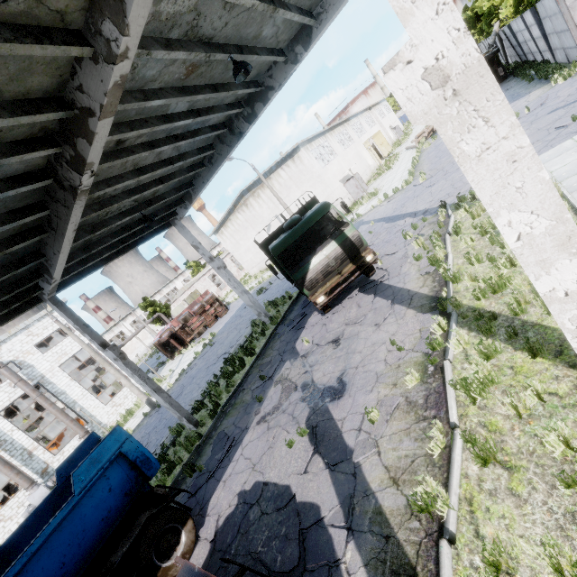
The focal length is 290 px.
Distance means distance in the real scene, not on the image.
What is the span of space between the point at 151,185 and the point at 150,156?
145cm

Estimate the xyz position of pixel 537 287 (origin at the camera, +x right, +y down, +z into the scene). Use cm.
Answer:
(314, -2, 363)

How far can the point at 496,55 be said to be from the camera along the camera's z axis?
27281mm

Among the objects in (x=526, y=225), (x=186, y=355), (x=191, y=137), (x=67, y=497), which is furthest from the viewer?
(x=186, y=355)

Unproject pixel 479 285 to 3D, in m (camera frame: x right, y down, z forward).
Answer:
(4.67, -0.08, 7.06)

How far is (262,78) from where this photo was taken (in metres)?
9.95

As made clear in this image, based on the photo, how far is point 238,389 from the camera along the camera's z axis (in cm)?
1236

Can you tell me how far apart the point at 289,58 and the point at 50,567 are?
13815 mm

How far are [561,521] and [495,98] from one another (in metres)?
4.51

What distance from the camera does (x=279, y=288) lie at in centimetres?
2306

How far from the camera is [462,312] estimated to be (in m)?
6.40

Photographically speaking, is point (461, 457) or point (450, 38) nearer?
point (450, 38)

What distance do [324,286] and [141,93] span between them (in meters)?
7.49

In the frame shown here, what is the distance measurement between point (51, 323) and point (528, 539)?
105ft

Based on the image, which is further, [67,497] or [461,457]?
[67,497]

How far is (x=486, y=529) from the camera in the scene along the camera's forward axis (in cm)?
351

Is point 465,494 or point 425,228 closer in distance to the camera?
point 465,494

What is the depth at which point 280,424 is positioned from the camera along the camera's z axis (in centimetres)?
821

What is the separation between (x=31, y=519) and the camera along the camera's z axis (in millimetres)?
6895

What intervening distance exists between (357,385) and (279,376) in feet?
13.3

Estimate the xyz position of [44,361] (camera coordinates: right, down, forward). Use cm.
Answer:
(-2017, 600, 2386)

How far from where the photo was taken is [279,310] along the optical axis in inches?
679

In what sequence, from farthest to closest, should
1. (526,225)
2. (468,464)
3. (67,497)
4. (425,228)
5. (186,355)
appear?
(186,355) > (425,228) > (67,497) > (468,464) > (526,225)
